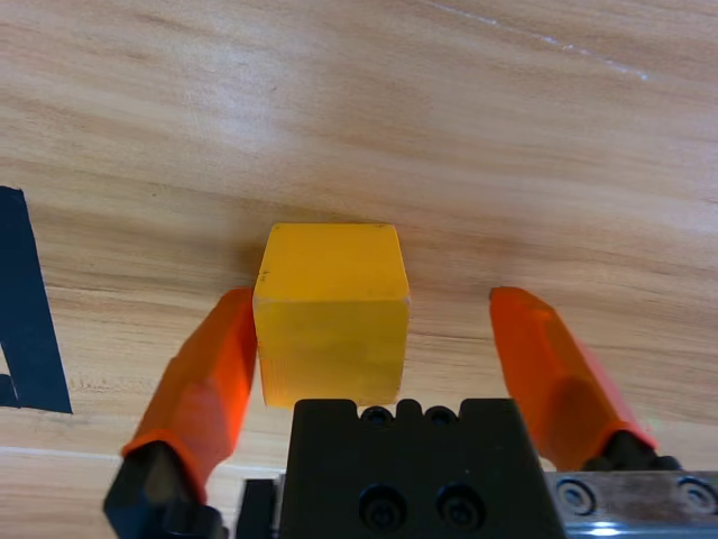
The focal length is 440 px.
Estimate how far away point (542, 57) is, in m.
0.11
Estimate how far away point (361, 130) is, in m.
0.12
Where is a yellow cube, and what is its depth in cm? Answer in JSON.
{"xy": [333, 309], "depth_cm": 10.8}
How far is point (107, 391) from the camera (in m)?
0.18
